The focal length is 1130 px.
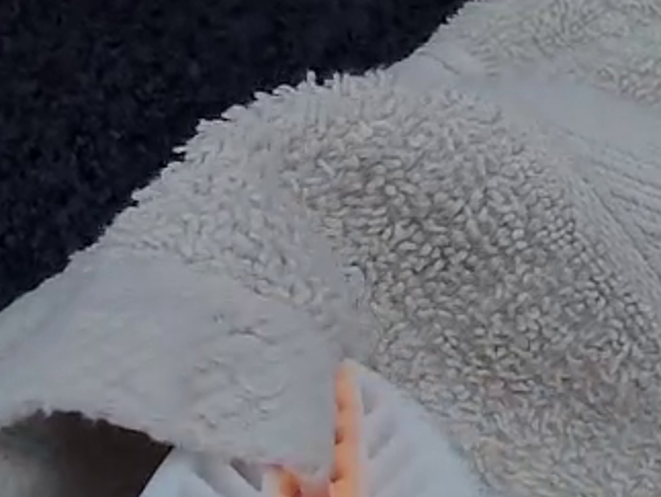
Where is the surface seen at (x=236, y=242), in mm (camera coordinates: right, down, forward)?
(-11, -1, 133)

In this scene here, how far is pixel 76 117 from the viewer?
0.190 m

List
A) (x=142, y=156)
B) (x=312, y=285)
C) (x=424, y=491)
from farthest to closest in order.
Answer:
(x=142, y=156) → (x=312, y=285) → (x=424, y=491)

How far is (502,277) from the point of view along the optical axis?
14.3 centimetres

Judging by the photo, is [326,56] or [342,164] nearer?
[342,164]

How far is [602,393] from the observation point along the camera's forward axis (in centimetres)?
14.5

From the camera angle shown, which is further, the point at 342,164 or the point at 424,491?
the point at 342,164

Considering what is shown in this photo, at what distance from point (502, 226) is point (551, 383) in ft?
0.073

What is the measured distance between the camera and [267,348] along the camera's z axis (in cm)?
12.5

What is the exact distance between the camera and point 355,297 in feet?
0.456

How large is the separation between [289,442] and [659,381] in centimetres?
5.5

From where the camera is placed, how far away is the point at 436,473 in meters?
0.115

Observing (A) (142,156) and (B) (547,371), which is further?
(A) (142,156)

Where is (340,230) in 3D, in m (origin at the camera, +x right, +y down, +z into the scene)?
(0.001, -0.002, 0.139)

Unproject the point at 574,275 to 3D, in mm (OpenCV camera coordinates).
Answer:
(31, 4, 143)

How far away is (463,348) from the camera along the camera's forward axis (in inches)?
5.69

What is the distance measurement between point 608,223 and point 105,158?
8.8 centimetres

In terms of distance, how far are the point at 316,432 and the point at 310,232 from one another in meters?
0.028

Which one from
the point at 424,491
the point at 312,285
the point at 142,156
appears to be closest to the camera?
the point at 424,491

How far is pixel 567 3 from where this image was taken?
0.177 m

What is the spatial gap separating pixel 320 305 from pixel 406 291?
1.3 cm

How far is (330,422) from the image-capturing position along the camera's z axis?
122mm
